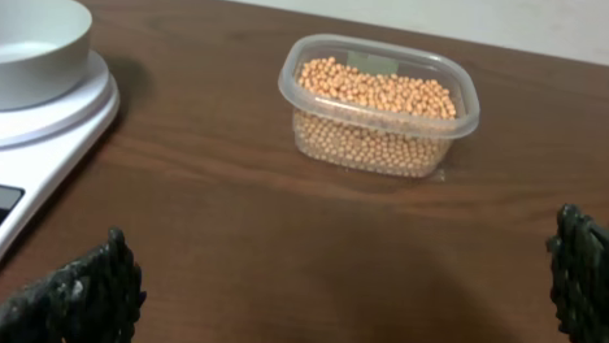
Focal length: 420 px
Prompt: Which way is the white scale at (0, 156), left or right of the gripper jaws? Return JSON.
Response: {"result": "left"}

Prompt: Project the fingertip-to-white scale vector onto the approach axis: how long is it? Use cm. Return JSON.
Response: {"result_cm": 17.1}

